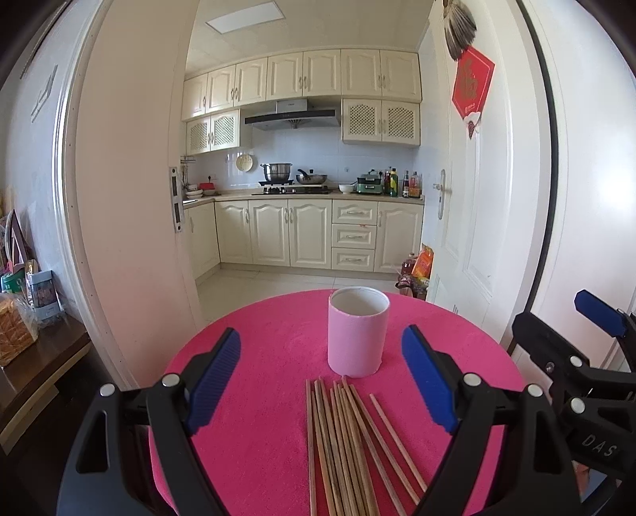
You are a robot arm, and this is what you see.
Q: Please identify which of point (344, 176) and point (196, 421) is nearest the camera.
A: point (196, 421)
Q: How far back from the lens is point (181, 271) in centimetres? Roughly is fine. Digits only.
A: 48
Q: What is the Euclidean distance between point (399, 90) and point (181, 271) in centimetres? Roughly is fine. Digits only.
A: 227
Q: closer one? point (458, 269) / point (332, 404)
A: point (332, 404)
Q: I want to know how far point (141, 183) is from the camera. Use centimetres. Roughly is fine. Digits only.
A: 33
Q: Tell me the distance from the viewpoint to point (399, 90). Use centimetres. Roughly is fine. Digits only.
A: 171
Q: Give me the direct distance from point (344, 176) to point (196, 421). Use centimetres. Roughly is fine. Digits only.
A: 257
